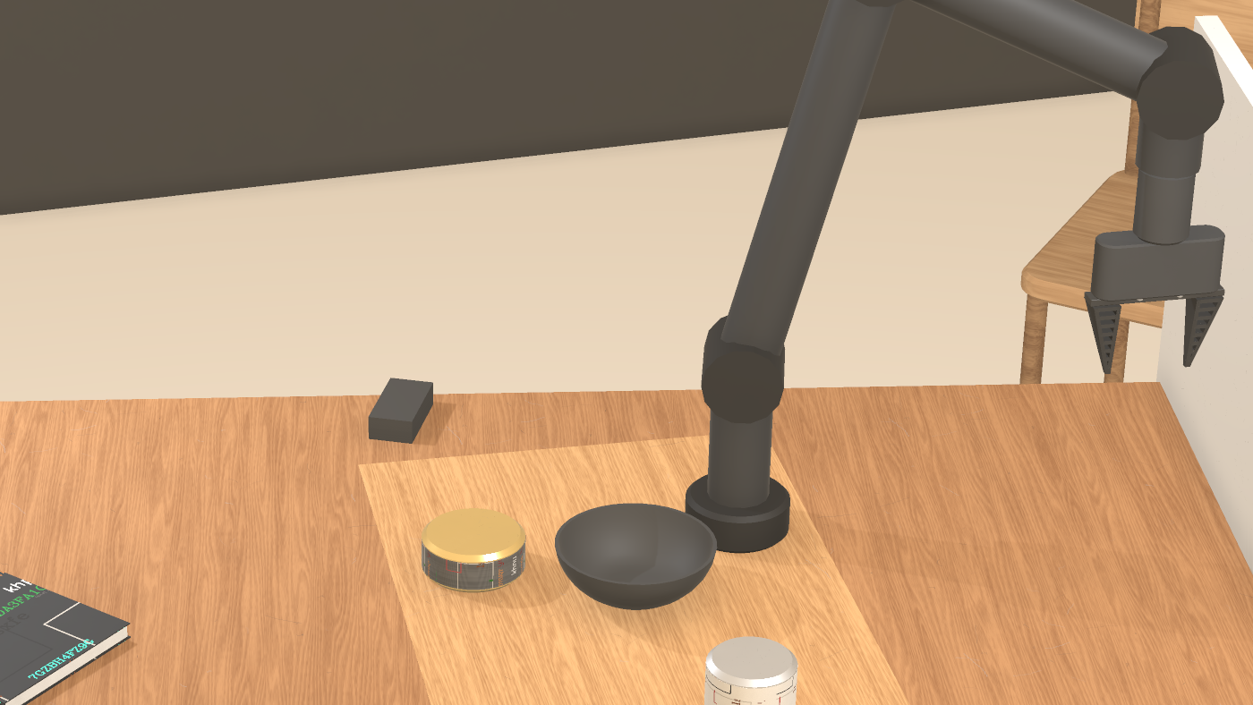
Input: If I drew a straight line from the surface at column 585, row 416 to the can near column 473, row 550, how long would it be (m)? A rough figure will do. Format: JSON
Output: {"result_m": 0.3}
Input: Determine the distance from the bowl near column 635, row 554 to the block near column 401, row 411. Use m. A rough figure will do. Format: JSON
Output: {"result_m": 0.3}
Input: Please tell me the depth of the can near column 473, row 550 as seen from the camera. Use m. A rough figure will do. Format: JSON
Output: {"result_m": 2.7}
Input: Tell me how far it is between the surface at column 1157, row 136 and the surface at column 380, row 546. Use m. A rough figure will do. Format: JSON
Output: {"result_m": 0.7}
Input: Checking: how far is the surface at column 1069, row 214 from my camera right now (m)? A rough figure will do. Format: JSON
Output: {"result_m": 5.6}
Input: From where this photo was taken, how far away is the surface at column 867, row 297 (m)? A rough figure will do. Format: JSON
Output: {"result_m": 5.3}
